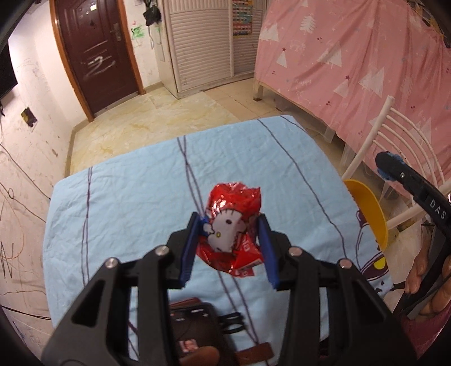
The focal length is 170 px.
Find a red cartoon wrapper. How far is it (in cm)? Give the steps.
Position in the image: (227, 247)
Edges: (203, 229), (256, 229)
Size in the image = 256 - 203 = 53 px
Physical size ≈ 3.5 cm
Depth = focal length × physical size / size in the image = 170 × 3.5 / 53 = 11.2 cm
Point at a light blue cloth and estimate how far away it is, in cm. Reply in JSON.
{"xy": [141, 200], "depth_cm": 24.2}
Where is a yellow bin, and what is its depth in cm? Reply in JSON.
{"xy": [362, 194], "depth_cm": 38.8}
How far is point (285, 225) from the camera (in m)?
0.218
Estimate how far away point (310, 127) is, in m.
1.400
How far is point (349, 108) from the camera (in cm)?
95.0
